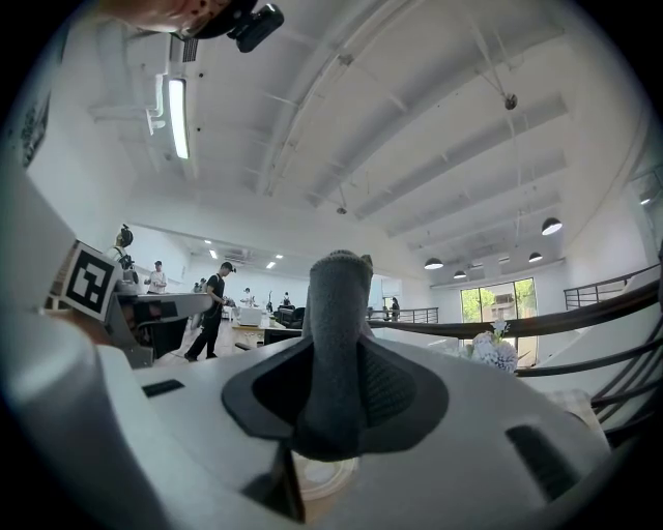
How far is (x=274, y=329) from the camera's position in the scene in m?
0.640

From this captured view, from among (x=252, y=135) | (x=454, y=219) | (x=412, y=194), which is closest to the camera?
(x=252, y=135)

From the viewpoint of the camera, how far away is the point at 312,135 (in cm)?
205.1

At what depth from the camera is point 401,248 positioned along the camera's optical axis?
17.616ft

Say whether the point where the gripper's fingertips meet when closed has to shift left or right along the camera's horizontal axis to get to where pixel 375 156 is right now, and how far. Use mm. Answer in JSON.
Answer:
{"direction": "right", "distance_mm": 782}

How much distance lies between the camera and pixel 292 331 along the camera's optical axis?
2.152 ft

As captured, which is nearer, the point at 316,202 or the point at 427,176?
the point at 427,176

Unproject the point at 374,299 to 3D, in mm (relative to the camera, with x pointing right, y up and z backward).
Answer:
(1529, -1460, -5558)

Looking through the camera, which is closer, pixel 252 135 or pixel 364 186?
pixel 252 135

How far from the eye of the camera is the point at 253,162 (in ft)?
7.817

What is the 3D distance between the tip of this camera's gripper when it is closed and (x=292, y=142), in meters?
2.776

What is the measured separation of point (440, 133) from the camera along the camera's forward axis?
1.806 m

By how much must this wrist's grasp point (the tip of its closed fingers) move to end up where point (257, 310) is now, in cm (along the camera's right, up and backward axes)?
(-106.6, -65.2, -191.1)

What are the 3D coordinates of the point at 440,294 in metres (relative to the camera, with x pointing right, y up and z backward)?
(4.355, -1.387, -5.493)

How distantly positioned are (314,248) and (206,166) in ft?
9.592

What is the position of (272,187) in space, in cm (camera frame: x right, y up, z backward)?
(-125.0, 150.7, -293.7)

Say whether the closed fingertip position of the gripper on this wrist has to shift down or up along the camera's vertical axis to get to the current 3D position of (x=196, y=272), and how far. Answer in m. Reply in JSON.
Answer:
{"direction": "down", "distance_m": 0.424}

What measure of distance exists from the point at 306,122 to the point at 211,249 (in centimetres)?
547.4

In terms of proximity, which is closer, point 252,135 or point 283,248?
point 252,135

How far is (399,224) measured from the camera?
4.575 metres

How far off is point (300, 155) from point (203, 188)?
2146 millimetres

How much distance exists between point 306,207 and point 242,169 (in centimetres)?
166.6

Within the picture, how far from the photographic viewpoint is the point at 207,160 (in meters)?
2.113

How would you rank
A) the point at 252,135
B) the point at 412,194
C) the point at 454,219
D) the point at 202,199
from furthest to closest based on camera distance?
the point at 454,219, the point at 412,194, the point at 202,199, the point at 252,135

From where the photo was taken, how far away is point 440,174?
2493mm

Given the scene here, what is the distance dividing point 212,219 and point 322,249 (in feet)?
8.285

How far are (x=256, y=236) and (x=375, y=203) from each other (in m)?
2.968
